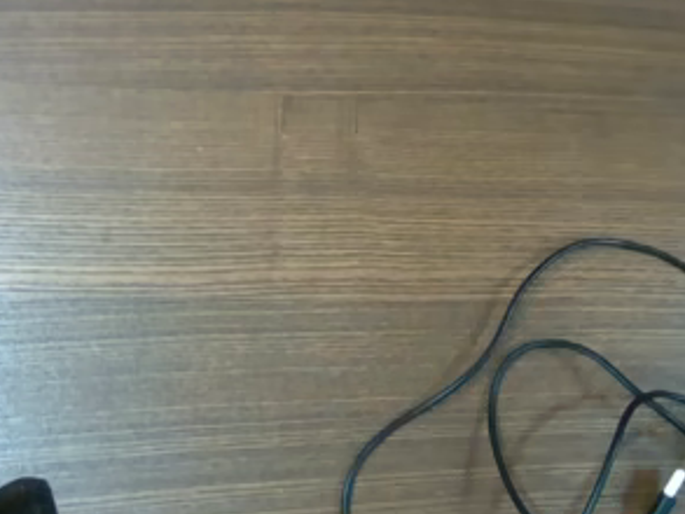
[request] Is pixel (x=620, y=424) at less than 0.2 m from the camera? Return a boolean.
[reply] False
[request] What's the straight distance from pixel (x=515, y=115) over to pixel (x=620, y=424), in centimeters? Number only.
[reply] 16.6
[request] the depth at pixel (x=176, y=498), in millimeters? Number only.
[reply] 336
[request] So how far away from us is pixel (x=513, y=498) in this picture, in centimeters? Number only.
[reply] 34.5
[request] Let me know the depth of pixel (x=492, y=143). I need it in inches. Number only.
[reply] 15.2
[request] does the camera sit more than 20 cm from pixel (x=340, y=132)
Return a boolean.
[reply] True
